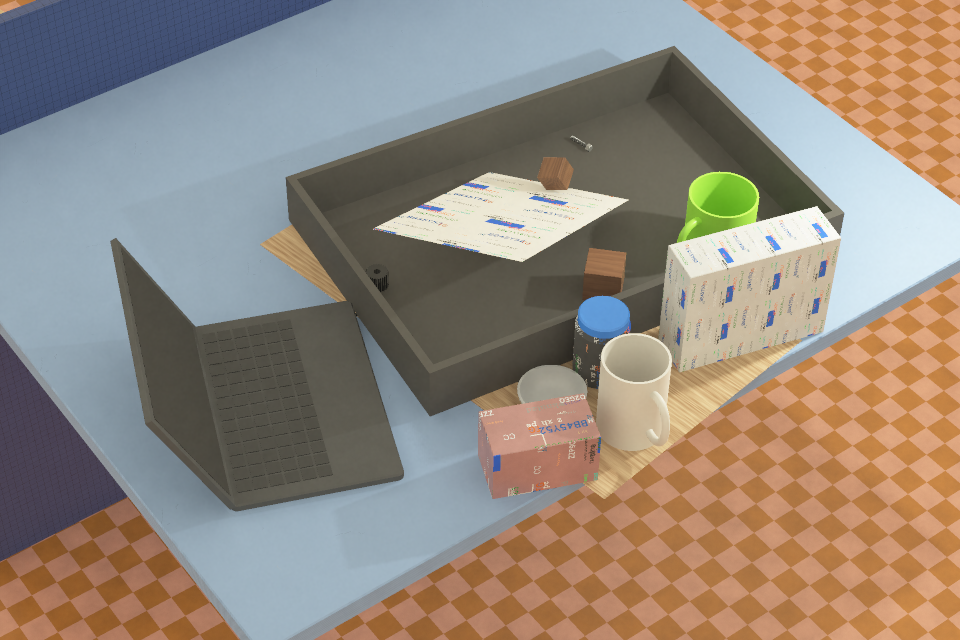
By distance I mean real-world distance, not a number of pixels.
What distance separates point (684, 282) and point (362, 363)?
0.405 metres

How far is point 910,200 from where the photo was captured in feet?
8.708

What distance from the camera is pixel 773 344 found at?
245.2 centimetres

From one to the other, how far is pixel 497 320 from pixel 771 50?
1.981 meters

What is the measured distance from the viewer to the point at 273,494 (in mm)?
2259

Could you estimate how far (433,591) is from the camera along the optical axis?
3.223m

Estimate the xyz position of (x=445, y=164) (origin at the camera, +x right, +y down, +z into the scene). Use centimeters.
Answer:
(-4.7, -21.1, 267.6)

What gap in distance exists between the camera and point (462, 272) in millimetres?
2539

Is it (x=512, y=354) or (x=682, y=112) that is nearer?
(x=512, y=354)

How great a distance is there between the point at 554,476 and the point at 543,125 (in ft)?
2.090

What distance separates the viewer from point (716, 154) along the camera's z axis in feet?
8.901

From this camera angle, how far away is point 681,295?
2.348 m

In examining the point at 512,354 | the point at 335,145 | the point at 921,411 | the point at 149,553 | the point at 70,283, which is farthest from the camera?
the point at 921,411

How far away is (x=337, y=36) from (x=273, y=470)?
0.854 meters

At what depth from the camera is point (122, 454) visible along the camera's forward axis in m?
2.316

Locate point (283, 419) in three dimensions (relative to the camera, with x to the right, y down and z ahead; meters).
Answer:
(-0.233, 0.118, 2.340)

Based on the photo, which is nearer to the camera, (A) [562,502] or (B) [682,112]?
(B) [682,112]

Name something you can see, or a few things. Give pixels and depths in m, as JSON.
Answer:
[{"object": "gear", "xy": [378, 276], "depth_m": 2.498}, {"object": "mug", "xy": [634, 392], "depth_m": 2.258}]
